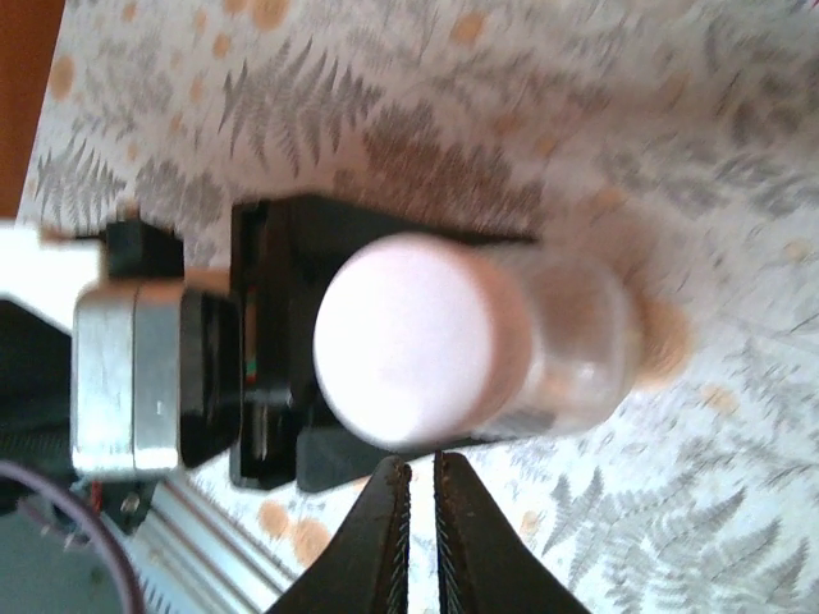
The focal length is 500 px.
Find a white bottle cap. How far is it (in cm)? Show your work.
Position in the image: (422, 342)
Edge pixels: (315, 357), (529, 318)
Span in the image = √((529 − 315)² + (357 − 318)²) = 218 px
Real span ≈ 4.1 cm
Depth = focal length × real span / span in the image = 500 × 4.1 / 218 = 9.4 cm
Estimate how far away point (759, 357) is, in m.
0.234
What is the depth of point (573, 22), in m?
0.275
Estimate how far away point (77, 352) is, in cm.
10.1
